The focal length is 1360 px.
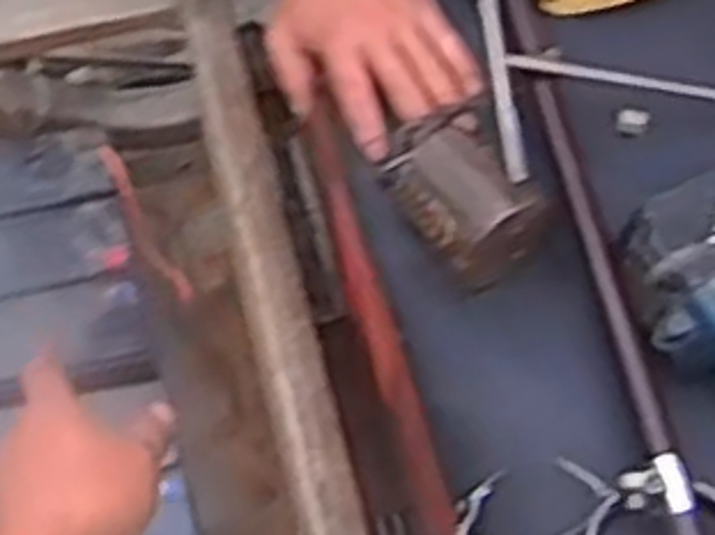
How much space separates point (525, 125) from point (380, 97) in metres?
0.115

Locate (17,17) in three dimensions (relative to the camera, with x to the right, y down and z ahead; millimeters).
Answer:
(-285, -211, 1120)

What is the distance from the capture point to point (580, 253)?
800 mm

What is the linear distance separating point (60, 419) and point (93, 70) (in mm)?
742

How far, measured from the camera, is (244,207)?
1.064 m

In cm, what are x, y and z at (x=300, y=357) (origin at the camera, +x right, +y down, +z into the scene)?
(-4.3, 6.6, 99.7)

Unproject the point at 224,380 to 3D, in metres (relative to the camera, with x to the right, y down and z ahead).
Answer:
(-0.121, 0.102, 1.231)

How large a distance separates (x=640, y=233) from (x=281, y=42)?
0.952ft

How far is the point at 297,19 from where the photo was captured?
0.915 meters

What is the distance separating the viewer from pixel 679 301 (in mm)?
767

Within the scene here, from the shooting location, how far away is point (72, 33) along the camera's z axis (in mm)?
1135

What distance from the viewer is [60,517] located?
0.546 metres

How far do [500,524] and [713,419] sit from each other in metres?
0.134

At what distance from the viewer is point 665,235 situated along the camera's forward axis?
785 millimetres

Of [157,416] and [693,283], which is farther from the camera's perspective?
[693,283]

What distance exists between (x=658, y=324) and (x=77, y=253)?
0.526 m

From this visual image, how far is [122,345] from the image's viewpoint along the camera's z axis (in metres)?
1.087

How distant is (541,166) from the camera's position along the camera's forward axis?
2.662 ft

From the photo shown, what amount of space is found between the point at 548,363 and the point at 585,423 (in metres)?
0.041
